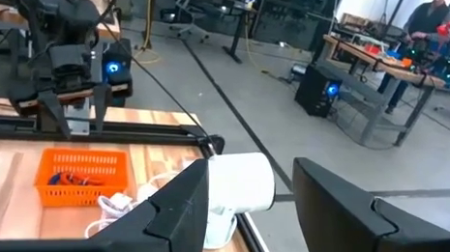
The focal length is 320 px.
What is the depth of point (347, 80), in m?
3.238
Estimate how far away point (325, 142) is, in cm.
300.8
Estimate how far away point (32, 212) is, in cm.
53.4
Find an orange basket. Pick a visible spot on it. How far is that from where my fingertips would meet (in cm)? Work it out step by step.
Where the fingertips would meet: at (258, 177), depth ≈ 10.9 cm
Orange basket: at (101, 164), depth ≈ 64.6 cm
Forward = object depth − fingertip depth = 64.6 − 10.9 = 53.7 cm
Right of the fingertips ≈ -27.1 cm
Down from the fingertips ≈ 6.7 cm
Distance = √(forward² + right² + down²) = √(53.7² + (-27.1)² + 6.7²) = 60.5 cm
